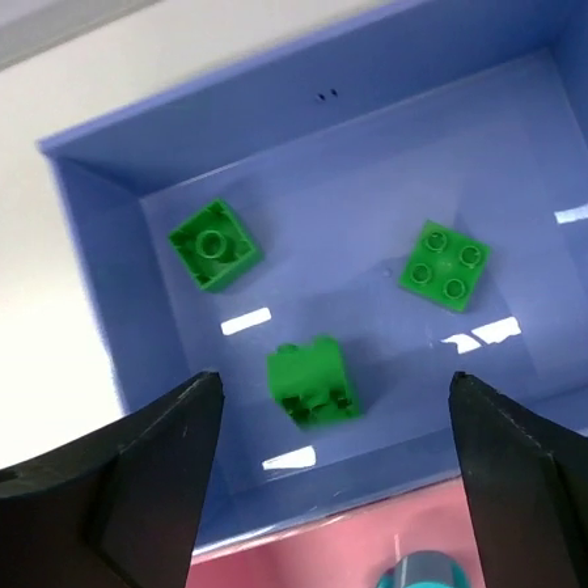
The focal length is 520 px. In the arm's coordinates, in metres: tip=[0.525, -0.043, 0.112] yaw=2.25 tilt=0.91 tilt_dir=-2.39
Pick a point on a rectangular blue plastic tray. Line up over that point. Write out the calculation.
Rectangular blue plastic tray: pixel (516, 123)
Spot straight below the gripper: (356, 366)
Offset right in the image ~ 0.077 m
Offset up in the image ~ 0.115 m
Image right, in the arm's axes = (cos(yaw), sin(yaw)) = (cos(2.25), sin(2.25)) = (-0.628, 0.778)
Image up, in the arm's axes = (-sin(yaw), cos(yaw)) = (-0.778, -0.628)
Move = offset right * image right + offset up * image up = 0.077 * (-0.628, 0.778) + 0.115 * (-0.778, -0.628) = (-0.138, -0.012) m
Target = tip + move = (0.525, -0.043) + (-0.138, -0.012) = (0.387, -0.055) m
Length of the move = sqrt((-0.138)**2 + (-0.012)**2) = 0.139 m
Lined up before moving (within 0.02 m)? 0.139 >= 0.02, so no
